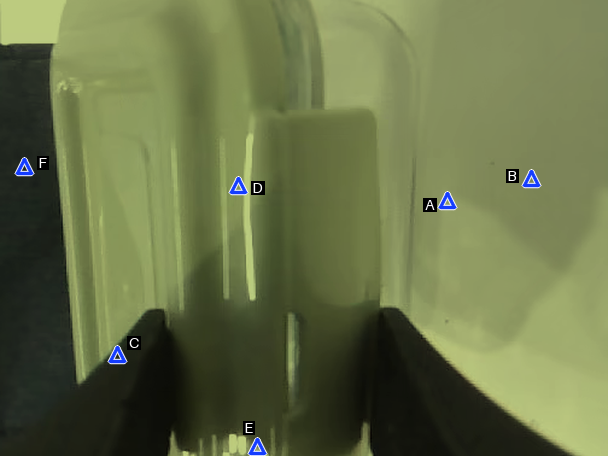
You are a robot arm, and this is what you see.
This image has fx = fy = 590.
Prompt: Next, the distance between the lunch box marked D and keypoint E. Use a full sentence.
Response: The segment joining the lunch box marked D and keypoint E has a length of 4 cm.

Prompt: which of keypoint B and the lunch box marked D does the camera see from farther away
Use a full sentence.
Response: When keypoint B and the lunch box marked D are compared by camera distance, the farther is keypoint B.

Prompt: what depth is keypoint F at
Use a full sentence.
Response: The distance from the camera to keypoint F comes out to 30 cm.

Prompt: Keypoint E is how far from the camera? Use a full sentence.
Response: The distance from the camera to keypoint E is 10 cm.

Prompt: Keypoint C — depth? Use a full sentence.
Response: Keypoint C lies at roughly 9 cm from the camera.

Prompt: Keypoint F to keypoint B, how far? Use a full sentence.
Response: The vector from keypoint F to keypoint B has a length of 25 cm.

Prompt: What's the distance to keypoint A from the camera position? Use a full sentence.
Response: The distance from the camera to keypoint A is 17 cm.

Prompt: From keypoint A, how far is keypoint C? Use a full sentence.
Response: The 3D distance between keypoint A and keypoint C comes to 11 cm.

